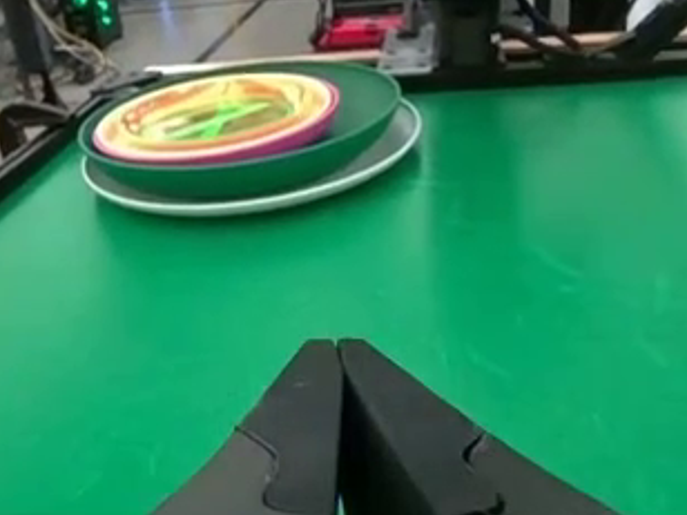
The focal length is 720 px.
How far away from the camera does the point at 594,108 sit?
23.14 inches

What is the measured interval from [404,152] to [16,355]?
29.2 cm

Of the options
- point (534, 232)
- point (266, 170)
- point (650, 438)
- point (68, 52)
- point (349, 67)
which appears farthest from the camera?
point (68, 52)

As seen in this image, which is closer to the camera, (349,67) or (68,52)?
(349,67)

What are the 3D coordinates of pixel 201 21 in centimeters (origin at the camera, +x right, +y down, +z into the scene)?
(-88.5, -146.4, 440.9)

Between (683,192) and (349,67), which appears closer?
(683,192)

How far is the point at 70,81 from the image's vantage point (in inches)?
152.65

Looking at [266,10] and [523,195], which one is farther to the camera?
[266,10]

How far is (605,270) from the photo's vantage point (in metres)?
0.382

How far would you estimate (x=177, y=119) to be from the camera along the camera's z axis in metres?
0.557

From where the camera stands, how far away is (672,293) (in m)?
0.361

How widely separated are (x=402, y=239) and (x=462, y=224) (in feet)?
0.127

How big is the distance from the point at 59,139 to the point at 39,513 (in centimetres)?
44.0

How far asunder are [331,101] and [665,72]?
295 millimetres

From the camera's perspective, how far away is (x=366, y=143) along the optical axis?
1.677ft

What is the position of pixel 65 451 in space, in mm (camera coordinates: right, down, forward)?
(-118, 82, 296)

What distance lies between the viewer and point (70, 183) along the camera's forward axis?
558 millimetres

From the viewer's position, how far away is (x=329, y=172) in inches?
19.36

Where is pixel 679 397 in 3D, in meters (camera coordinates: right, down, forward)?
(0.131, 0.055, 0.298)

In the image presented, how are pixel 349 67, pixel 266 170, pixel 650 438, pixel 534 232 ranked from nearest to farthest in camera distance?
pixel 650 438
pixel 534 232
pixel 266 170
pixel 349 67

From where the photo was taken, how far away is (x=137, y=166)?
0.480 metres

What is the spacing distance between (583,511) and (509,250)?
0.355 metres

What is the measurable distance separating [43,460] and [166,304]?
4.66 inches
